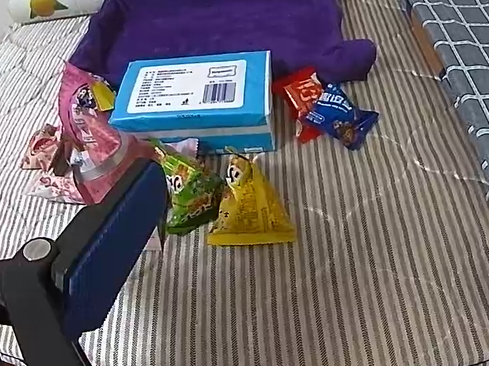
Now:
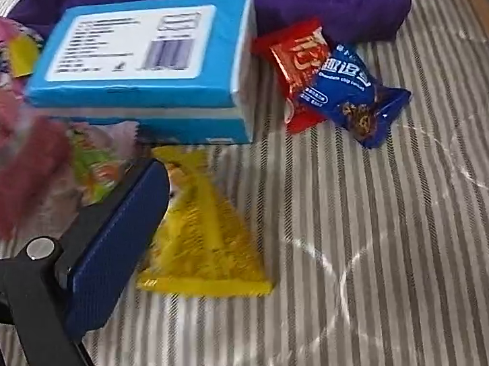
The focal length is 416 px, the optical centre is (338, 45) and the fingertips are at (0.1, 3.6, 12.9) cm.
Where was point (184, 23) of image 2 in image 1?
[226, 72]
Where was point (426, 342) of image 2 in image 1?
[397, 266]
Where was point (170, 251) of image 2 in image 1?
[234, 212]
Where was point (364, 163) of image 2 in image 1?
[349, 159]
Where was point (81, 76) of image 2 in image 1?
[156, 109]
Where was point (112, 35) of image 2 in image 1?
[174, 81]
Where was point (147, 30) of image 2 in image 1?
[200, 77]
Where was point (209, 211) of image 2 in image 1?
[259, 184]
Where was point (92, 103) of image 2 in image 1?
[165, 127]
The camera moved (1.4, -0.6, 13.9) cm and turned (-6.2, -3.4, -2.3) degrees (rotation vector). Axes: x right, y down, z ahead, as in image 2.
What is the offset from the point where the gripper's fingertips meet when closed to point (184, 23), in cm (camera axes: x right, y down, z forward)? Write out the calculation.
Match in image 1: (226, 72)
Lens distortion: small
With the camera's turn undone = (226, 72) rotated by (6.2, 3.4, 2.3) degrees = (252, 23)
Disparity in x = 252 - 184 = 68 px
Pixels from centre = 252 - 338 = -86 px
Depth = (focal length * move right - pixels from centre * move ahead) / disparity = (416 * 1.4 - (-86) * 13.9) / 68 = (582.4 - (-1195.4)) / 68 = 1777.8 / 68 = 26.1 cm
Right of the camera: about -10.2 cm
Down from the camera: about -1.5 cm
Offset = (right, down, depth) - fingertips = (-10.2, -1.5, 26.1) - (0.1, 3.6, 12.9) = (-10.3, -5.1, 13.2) cm
Is that point where the fingertips would close? no
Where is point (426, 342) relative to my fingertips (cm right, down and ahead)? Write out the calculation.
Match in image 1: (397, 266)
Lens distortion: too large to triangulate
Depth by eye: about 16.5 cm
Right of the camera: about 4.4 cm
Down from the camera: about 14.9 cm
Offset = (right, down, depth) - fingertips = (4.4, 14.9, 16.5) - (0.1, 3.6, 12.9) = (4.3, 11.3, 3.6) cm
Is that point where the fingertips would close? no
